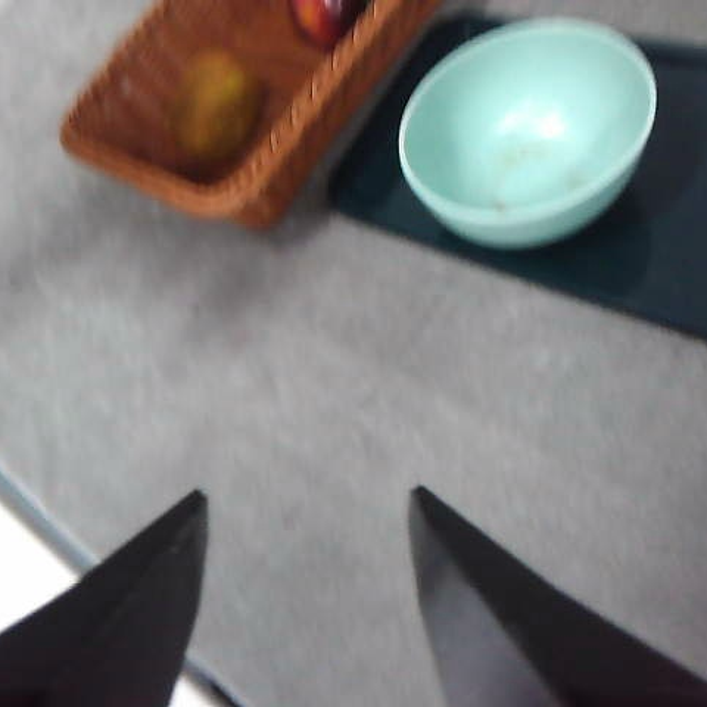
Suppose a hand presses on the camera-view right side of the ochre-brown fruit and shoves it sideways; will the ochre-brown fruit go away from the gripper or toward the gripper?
away from the gripper

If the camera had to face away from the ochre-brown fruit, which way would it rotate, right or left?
right

